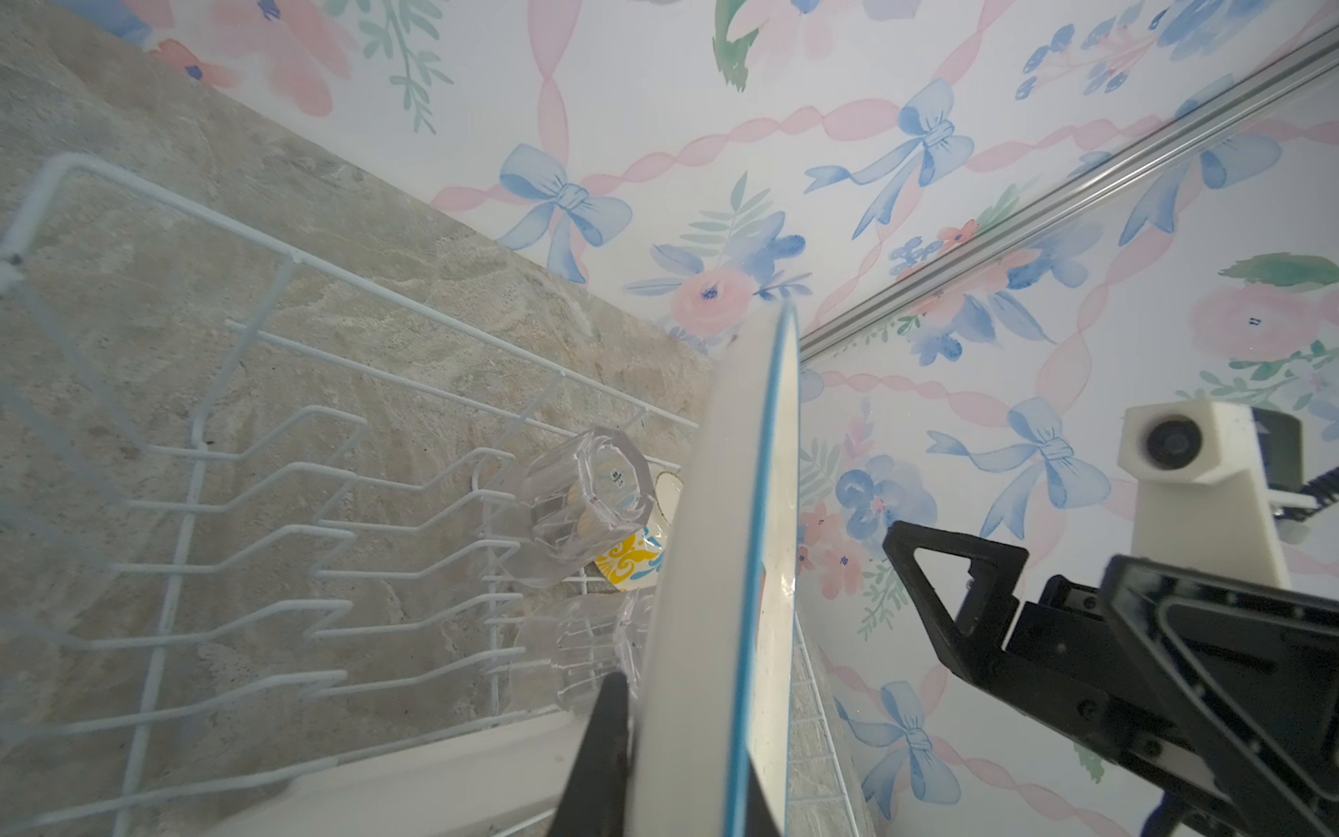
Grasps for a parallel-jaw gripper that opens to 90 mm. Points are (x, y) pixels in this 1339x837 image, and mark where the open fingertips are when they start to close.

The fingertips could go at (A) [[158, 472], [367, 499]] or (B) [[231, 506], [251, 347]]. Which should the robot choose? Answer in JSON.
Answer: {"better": "A", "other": "misses"}

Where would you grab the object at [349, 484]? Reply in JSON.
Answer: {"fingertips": [[343, 530], [350, 410]]}

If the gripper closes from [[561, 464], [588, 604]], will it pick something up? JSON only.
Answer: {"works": false, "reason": "finger_hits_object"}

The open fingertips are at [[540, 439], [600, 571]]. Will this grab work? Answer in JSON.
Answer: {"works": true}

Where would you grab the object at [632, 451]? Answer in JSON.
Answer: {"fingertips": [[565, 435], [589, 567]]}

